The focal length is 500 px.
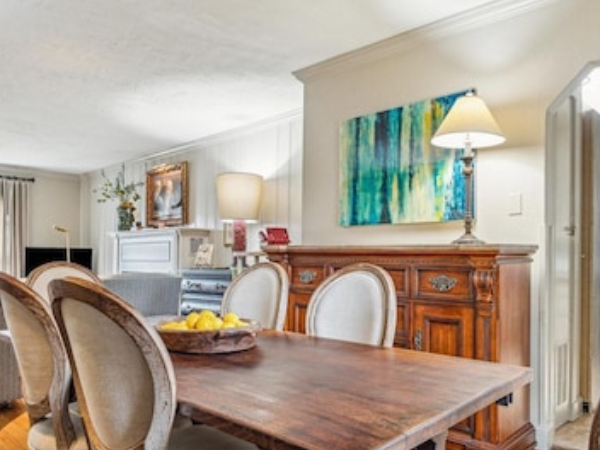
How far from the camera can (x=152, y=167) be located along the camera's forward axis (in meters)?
6.69

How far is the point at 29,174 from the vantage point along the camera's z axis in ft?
25.4

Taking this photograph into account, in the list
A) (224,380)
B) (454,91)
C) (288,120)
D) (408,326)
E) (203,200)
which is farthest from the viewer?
(203,200)

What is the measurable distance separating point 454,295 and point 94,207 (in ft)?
22.4

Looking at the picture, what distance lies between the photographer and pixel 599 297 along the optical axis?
3.32 metres

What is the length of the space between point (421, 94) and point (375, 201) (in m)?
0.72

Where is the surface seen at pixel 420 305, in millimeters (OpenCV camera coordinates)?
(628, 429, 2572)

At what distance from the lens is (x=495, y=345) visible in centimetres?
231

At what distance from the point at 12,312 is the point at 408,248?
5.93 ft

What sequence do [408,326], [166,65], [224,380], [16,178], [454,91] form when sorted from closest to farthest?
1. [224,380]
2. [408,326]
3. [454,91]
4. [166,65]
5. [16,178]

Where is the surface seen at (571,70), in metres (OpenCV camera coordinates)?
(1.39, -0.78, 2.65)

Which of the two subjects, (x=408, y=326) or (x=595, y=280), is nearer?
(x=408, y=326)

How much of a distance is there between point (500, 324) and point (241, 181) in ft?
9.92

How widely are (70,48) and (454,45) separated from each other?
2513mm

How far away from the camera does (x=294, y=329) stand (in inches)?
124

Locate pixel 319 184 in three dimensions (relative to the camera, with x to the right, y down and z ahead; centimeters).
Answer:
(15, -29, 380)

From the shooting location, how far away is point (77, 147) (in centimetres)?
633

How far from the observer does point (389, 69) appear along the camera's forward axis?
3.41 m

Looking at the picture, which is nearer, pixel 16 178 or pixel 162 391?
pixel 162 391

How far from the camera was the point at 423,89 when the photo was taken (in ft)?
10.5

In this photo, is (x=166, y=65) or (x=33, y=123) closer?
(x=166, y=65)

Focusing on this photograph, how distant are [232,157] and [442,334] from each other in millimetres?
3646

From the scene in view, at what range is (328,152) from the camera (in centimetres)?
374
